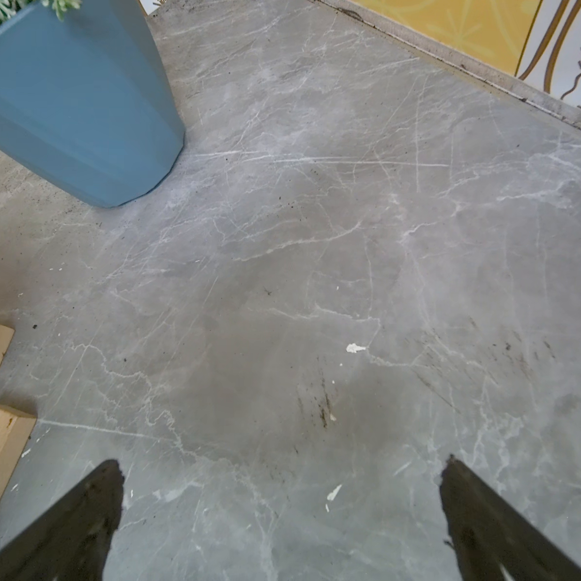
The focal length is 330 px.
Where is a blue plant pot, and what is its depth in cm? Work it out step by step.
Pixel: (58, 89)
Endpoints: (5, 22), (74, 195)
Apparent span = √((74 - 5)² + (195 - 22)²) = 186 px
Actual span ≈ 10.4 cm
Depth = focal length × actual span / apparent span = 330 × 10.4 / 186 = 18.5 cm
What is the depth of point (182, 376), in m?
0.199
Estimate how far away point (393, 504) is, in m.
0.151
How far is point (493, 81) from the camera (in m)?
0.301
